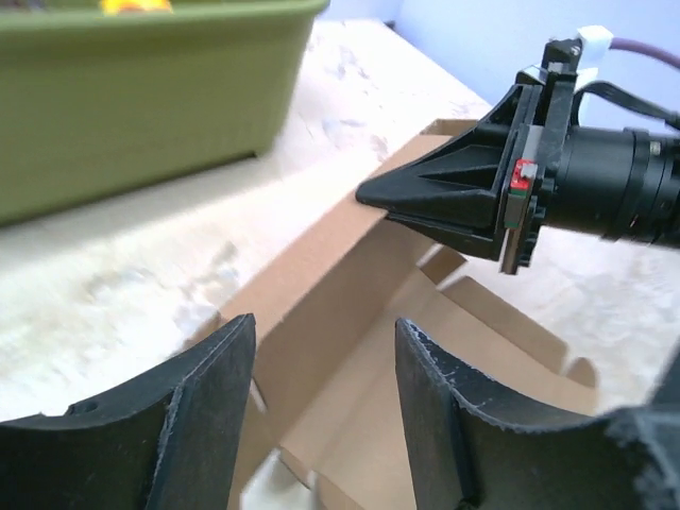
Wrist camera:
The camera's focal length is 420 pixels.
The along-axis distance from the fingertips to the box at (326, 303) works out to seven centimetres.
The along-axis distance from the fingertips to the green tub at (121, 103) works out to nineteen centimetres.
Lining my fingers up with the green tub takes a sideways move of fifteen centimetres left.
